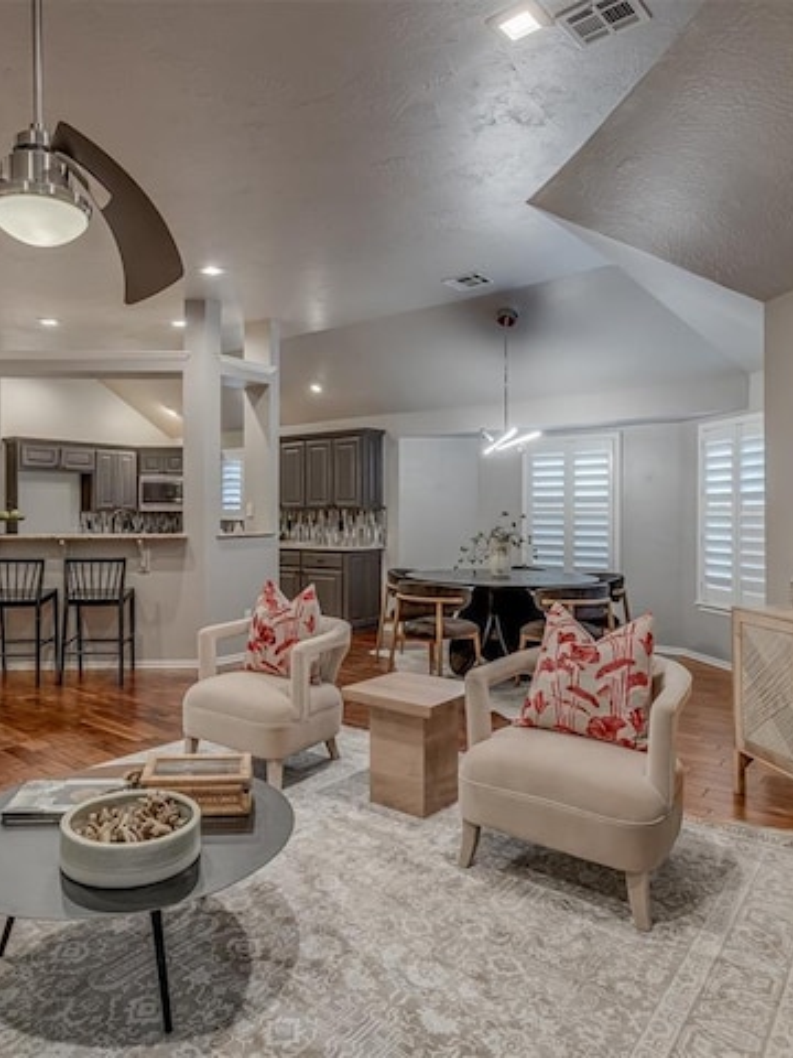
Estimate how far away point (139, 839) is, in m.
1.712
